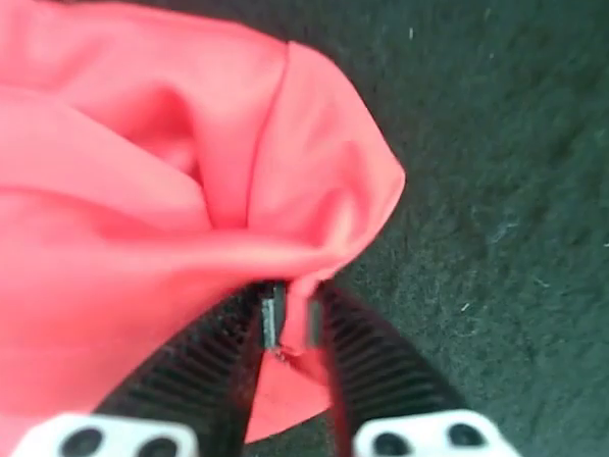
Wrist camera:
(1) What depth does the camera see the red shirt seen at (x=129, y=160) at?
A) 6.5cm
B) 12.0cm
Solution: B)
(2) What depth does the camera see the surface at (x=453, y=215) at?
A) 13.5cm
B) 29.0cm
Solution: A)
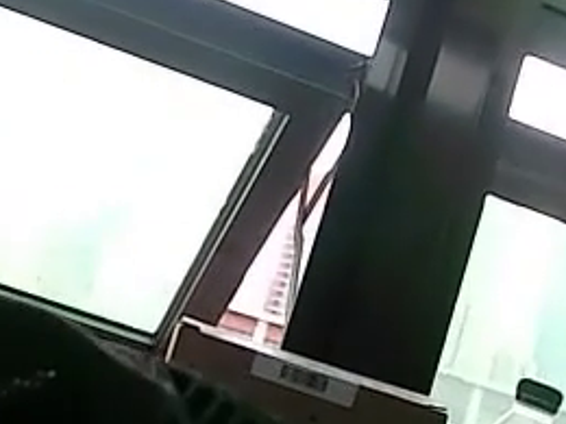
(3) What depth does the camera see the surface at (x=362, y=235) at?
A) 44.1cm
B) 62.3cm
Solution: B)
(4) What depth does the camera see the surface at (x=316, y=96) at?
A) 63.2cm
B) 100.6cm
C) 160.3cm
Solution: A)
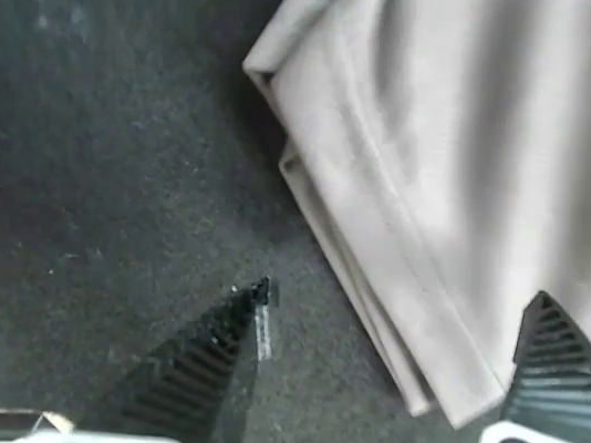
(5) What depth does the camera see the surface at (x=118, y=363) at?
A) 15.4cm
B) 23.0cm
Solution: A)
(6) What depth does the camera see the surface at (x=91, y=267) at?
A) 14.1cm
B) 7.8cm
Solution: A)
